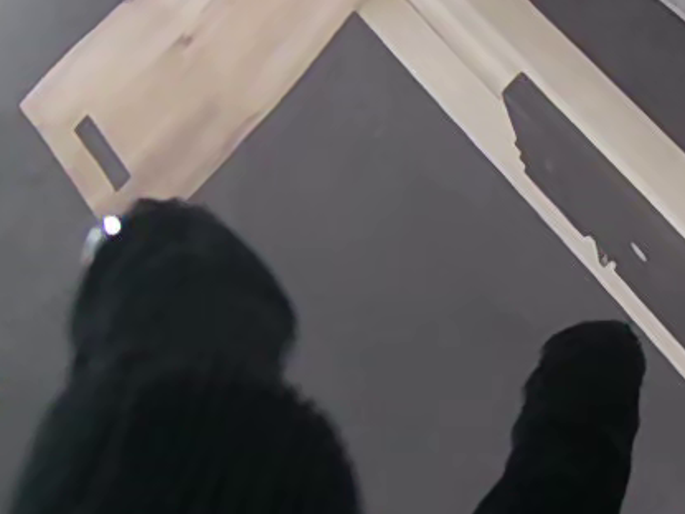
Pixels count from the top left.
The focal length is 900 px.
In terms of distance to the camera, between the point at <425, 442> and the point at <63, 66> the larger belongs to the point at <63, 66>.
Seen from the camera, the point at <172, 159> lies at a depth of 66.8 cm.
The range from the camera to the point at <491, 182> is 55.5 cm.
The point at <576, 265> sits 51.0 cm from the camera.
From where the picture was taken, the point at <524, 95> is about 53.8 cm away.
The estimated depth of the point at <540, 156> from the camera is 53.1 cm.
